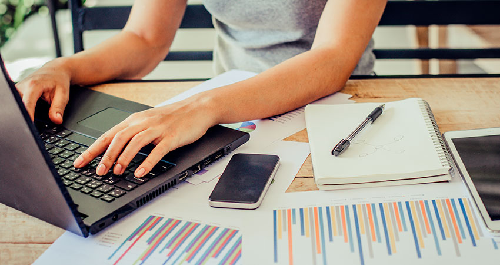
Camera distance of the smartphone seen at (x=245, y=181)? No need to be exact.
0.79 m
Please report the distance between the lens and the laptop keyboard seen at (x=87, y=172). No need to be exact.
0.80 m
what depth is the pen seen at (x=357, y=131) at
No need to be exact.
0.87 m
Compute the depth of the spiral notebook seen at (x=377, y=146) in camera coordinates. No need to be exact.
0.85 m
